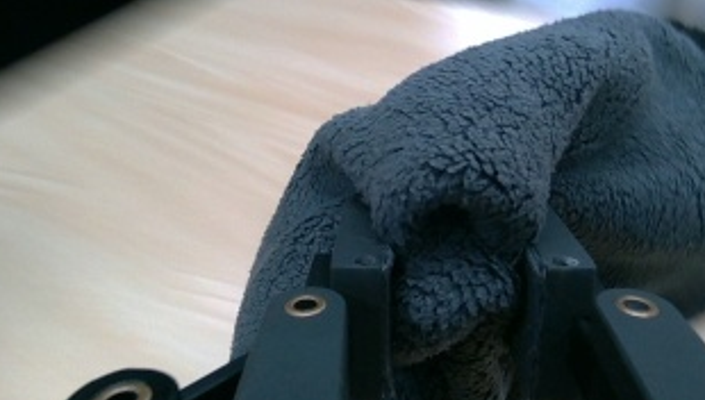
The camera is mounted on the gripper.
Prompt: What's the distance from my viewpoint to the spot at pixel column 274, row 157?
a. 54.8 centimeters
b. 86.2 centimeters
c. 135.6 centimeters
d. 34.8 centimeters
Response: d. 34.8 centimeters

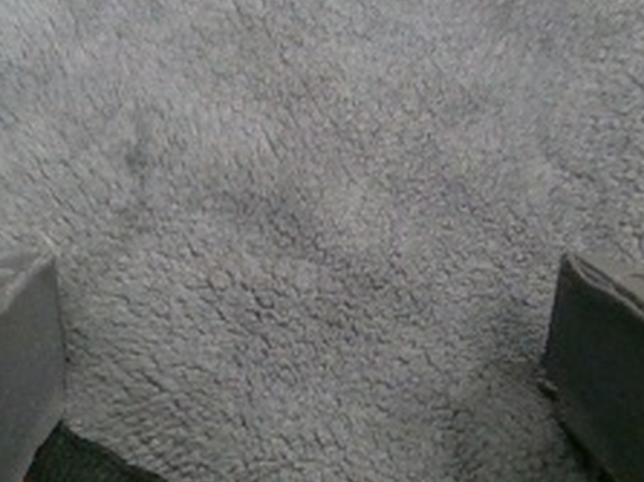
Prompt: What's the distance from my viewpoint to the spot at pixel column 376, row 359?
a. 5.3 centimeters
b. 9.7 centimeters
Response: b. 9.7 centimeters

